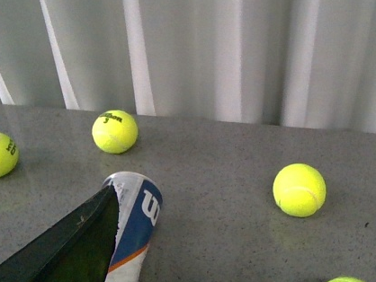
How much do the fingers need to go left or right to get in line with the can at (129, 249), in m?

left by 0.110 meters

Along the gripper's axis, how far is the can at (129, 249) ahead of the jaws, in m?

0.162 meters

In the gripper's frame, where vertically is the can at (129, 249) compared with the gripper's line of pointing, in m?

down by 0.218 meters

